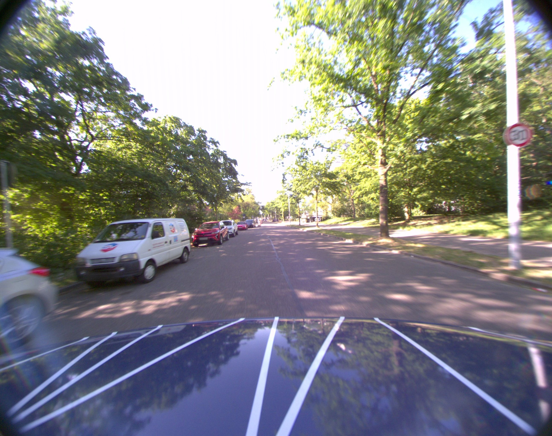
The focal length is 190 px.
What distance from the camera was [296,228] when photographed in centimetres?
2879

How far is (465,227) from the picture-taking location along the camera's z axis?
12554mm

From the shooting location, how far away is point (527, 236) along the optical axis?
8.73m

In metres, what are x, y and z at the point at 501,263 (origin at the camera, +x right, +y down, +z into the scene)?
(6.82, 1.32, 5.89)

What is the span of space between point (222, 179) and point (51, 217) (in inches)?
632

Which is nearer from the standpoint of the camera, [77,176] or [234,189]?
[77,176]

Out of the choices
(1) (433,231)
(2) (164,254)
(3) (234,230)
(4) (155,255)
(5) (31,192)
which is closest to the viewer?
(4) (155,255)

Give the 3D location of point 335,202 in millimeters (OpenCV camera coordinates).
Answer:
(11523, -3386, 38405)

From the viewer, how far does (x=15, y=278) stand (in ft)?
9.08

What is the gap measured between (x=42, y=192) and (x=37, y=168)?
215 cm

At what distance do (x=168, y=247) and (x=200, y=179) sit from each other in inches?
432

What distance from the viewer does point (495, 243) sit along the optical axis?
8873 mm

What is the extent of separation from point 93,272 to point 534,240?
15.6 meters

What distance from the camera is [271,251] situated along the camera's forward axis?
990cm

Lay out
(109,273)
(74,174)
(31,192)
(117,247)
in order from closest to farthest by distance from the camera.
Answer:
(109,273), (117,247), (31,192), (74,174)

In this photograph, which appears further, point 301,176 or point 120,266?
point 301,176

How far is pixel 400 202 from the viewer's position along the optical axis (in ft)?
49.3

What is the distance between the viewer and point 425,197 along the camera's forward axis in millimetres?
15318

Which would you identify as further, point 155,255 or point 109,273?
point 155,255

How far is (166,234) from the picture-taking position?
641cm

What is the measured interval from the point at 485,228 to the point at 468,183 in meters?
6.27

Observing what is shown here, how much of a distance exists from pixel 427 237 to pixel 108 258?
49.2 ft

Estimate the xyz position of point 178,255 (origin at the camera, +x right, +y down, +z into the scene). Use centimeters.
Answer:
(-356, 128, 702)
